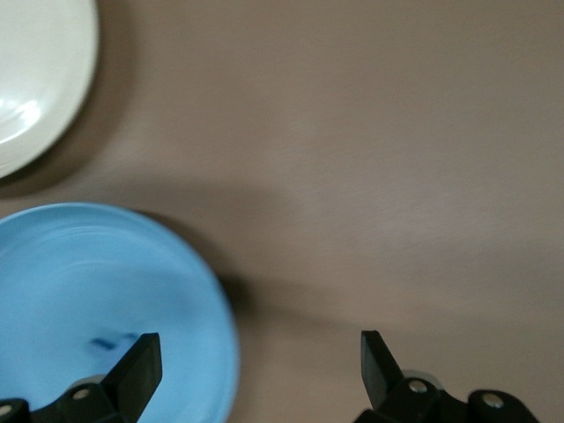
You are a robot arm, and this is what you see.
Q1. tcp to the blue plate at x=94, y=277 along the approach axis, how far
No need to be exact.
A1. 70 mm

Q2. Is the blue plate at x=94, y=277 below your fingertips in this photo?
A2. No

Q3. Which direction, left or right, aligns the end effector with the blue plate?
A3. Left

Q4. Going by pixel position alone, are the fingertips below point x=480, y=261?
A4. Yes

